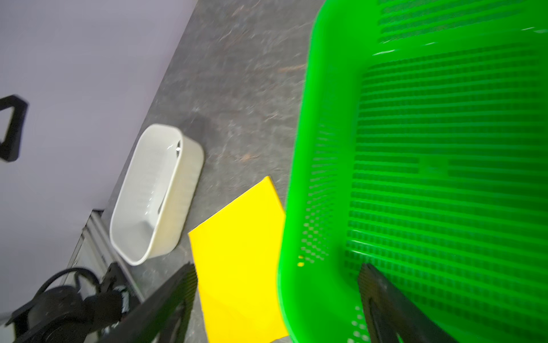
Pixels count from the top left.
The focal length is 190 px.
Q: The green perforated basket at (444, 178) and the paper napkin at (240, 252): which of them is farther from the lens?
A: paper napkin
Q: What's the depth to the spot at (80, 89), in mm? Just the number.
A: 492
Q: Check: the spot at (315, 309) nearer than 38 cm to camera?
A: Yes
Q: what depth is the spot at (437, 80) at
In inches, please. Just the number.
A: 9.4
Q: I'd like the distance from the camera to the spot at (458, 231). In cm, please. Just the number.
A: 20.0
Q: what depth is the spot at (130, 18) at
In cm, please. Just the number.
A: 51.6
